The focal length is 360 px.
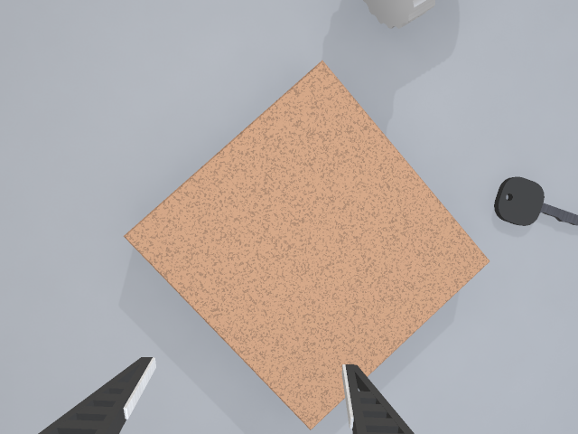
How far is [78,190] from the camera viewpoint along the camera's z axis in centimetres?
18.1

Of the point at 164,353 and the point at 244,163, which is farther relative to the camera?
the point at 164,353

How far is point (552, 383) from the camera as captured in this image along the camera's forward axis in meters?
0.212

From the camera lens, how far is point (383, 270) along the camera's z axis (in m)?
0.177

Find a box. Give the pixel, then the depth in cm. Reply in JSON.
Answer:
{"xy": [309, 245], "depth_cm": 17.3}

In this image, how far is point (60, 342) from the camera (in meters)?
0.183

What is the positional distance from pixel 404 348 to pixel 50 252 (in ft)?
0.633

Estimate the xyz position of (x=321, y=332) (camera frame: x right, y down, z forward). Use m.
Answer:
(0.016, 0.056, 0.175)

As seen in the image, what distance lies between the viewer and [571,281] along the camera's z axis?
210mm

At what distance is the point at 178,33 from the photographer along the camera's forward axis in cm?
18.2

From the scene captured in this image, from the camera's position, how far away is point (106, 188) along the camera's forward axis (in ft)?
0.598

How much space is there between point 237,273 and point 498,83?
175 mm

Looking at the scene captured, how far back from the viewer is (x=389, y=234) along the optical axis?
0.578 ft

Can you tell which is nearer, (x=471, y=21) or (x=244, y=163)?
(x=244, y=163)

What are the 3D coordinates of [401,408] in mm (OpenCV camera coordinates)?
(63, 107, 203)

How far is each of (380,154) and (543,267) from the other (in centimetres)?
12.3

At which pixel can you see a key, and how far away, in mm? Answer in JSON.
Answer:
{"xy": [526, 203], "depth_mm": 201}

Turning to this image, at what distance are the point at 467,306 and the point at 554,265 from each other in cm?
5.7
